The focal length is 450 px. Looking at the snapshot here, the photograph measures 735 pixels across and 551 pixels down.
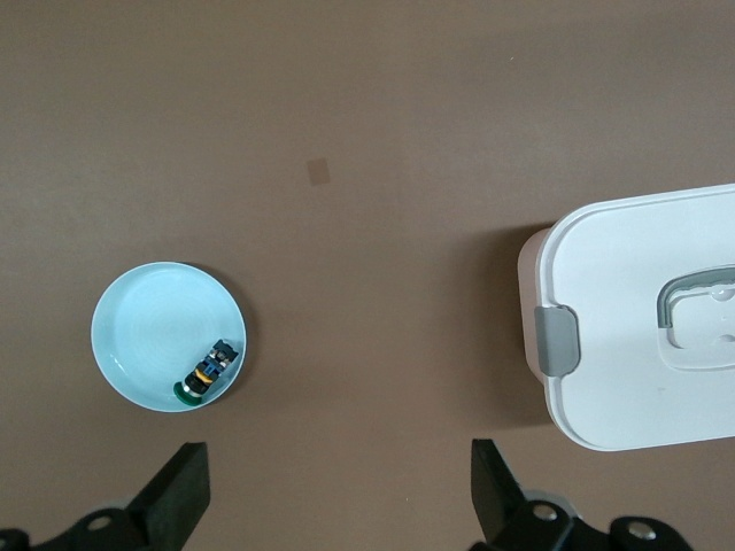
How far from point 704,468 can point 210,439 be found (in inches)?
25.41

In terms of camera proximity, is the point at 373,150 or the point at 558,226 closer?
the point at 558,226

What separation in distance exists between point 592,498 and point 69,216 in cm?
75.4

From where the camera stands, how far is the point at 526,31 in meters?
0.52

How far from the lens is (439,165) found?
536 millimetres

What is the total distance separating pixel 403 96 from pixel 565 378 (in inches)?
14.13

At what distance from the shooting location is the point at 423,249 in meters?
0.55

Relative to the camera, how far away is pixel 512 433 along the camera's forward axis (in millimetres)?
572

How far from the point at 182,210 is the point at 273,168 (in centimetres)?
12.3

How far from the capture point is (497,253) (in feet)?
1.80

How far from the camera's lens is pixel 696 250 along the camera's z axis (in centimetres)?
39.4

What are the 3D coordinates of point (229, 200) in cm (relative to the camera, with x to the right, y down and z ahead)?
(-17.1, -9.7, 53.6)

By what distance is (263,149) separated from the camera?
20.88 inches

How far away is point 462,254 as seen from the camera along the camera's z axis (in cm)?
54.7

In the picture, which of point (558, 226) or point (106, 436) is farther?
point (106, 436)

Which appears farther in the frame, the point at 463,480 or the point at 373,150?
the point at 463,480

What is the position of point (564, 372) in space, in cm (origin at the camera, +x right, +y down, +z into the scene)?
(17.6, 8.4, 40.3)

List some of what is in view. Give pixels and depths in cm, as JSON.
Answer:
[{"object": "box", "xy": [643, 333], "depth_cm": 40.3}, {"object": "plate", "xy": [144, 340], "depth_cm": 55.0}]
